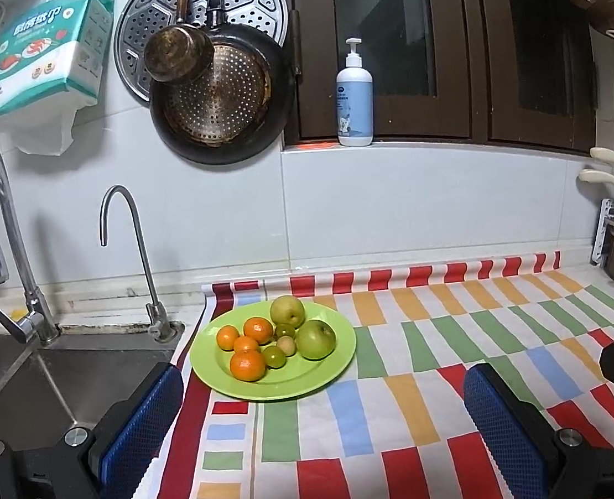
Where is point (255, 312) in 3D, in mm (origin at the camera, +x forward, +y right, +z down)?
(516, -80, 97)

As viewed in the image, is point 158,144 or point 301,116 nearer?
point 158,144

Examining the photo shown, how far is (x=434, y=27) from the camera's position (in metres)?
0.52

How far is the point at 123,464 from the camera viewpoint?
63 millimetres

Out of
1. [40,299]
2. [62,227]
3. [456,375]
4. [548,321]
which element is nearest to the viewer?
[456,375]

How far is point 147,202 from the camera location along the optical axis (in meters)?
0.54

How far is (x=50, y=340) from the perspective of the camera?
50.2 centimetres

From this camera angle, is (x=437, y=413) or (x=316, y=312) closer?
(x=437, y=413)

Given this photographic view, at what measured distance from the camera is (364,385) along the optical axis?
366 mm

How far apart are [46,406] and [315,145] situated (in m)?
0.61

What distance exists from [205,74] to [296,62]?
171 millimetres

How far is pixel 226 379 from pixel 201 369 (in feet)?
0.13

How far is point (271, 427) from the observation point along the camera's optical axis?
31.4cm

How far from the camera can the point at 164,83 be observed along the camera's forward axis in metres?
0.43

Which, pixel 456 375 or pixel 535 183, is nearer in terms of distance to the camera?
pixel 456 375

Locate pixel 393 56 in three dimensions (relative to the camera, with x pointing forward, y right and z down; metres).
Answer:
(0.549, 0.157, -0.365)

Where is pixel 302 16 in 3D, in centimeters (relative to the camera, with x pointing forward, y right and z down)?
(50.6, -1.4, -41.9)

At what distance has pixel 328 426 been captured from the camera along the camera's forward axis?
0.31m

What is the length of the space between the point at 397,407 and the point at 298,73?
1.734ft

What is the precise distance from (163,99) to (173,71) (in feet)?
0.23

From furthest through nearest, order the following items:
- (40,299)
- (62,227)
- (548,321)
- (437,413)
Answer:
1. (62,227)
2. (40,299)
3. (548,321)
4. (437,413)

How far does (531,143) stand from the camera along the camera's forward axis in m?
0.60

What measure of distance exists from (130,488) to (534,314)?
22.85 inches
